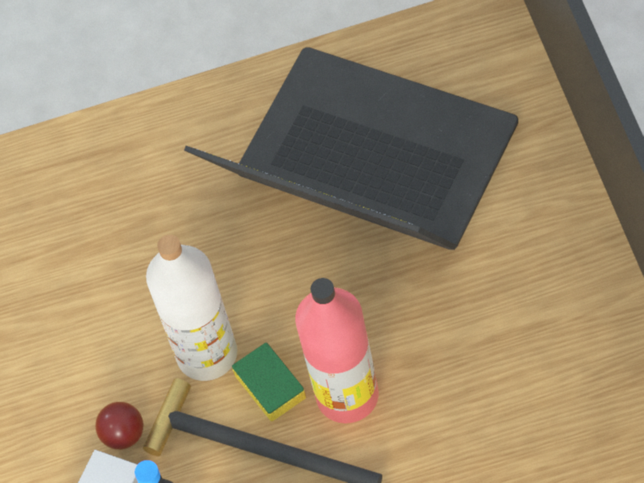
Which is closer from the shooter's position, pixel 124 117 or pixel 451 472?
pixel 451 472

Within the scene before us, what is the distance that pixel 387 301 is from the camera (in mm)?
3089

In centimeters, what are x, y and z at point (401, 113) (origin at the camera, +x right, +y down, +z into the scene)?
(11.8, -19.0, 323.0)

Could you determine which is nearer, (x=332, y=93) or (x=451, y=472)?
(x=451, y=472)

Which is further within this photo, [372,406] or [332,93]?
[332,93]

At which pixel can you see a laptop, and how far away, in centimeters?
(376, 147), 320.4 centimeters

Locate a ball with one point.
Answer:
(119,425)

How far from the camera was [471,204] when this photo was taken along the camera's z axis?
3138mm

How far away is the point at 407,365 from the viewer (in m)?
3.034

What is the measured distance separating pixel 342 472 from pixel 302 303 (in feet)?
0.874

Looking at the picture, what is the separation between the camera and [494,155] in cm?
317.5

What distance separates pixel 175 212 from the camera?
3.203 meters

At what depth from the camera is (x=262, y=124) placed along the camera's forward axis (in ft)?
10.657

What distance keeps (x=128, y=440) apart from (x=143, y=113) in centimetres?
56.5

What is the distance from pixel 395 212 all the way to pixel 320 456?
0.398 meters

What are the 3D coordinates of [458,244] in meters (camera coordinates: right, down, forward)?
(0.196, 0.004, 3.118)

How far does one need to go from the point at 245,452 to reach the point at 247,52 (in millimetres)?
1436

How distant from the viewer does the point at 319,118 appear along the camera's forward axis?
324.1 centimetres

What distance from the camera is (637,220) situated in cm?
298.2
